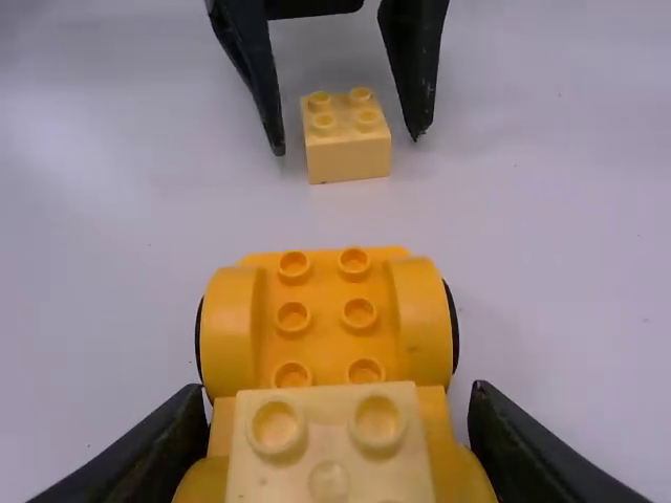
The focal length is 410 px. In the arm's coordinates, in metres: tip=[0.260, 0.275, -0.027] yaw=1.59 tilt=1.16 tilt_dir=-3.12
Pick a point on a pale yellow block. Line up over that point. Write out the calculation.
Pale yellow block: pixel (329, 450)
Spot straight below the gripper: (339, 407)
Error right in the picture ≈ -0.001 m
Error up in the picture ≈ -0.015 m
Picture right, in the arm's axes = (cos(yaw), sin(yaw)) = (cos(1.59), sin(1.59)) = (-0.019, 1.000)
Picture up, in the arm's axes = (-sin(yaw), cos(yaw)) = (-1.000, -0.019)
Move = error right × picture right + error up × picture up = -0.001 × (-0.019, 1.000) + (-0.015) × (-1.000, -0.019) = (0.015, -0.001) m
New position = tip + move = (0.260, 0.275) + (0.015, -0.001) = (0.275, 0.274) m
Length of the move = √(0.015² + (-0.001)²) = 0.015 m
Lined up already (within 0.02 m)? 0.015 < 0.02, so yes
